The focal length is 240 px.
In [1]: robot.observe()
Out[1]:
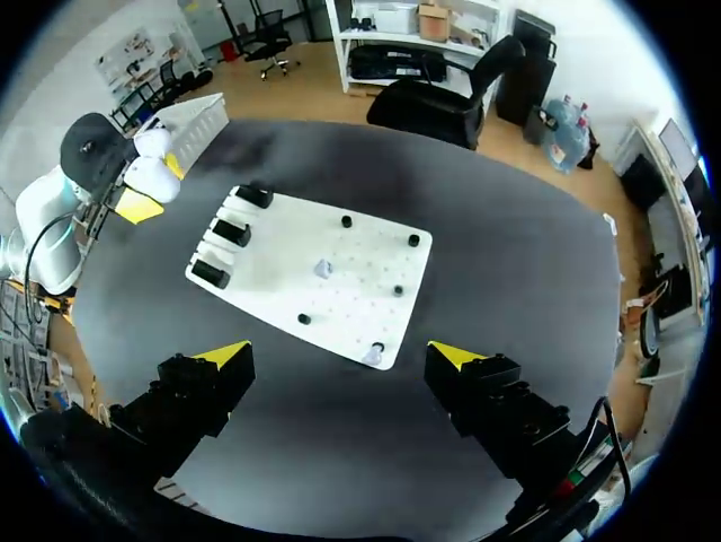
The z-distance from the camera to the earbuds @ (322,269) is 9.1 inches.
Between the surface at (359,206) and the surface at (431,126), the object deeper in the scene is the surface at (431,126).
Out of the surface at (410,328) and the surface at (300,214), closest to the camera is the surface at (410,328).
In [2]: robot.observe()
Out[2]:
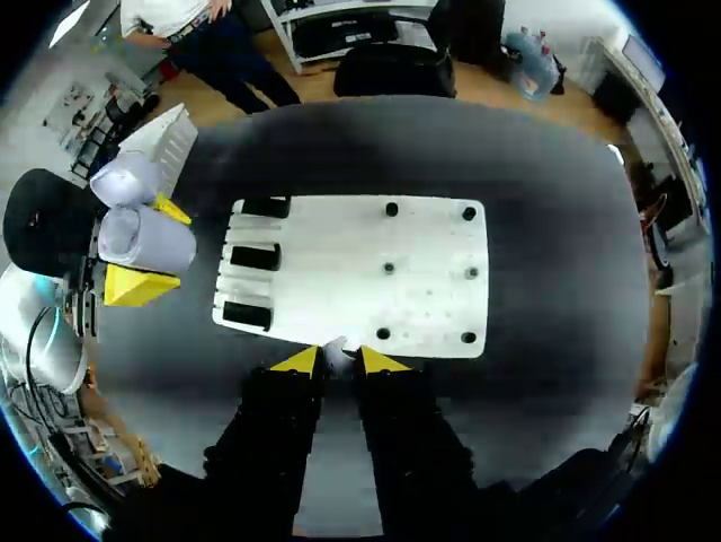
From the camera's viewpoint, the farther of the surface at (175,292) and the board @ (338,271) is the surface at (175,292).
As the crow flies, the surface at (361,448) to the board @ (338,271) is 7.5 inches.
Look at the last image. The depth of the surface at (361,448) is 7.6 inches.
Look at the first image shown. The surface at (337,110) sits 62.4 inches from the camera.
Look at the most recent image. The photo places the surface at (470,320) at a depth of 7.8 inches.
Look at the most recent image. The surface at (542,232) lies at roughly 8.0 inches from the camera.
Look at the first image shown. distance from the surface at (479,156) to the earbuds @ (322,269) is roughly 11.9 inches
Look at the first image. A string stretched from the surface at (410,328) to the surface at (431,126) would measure 34.7 inches.
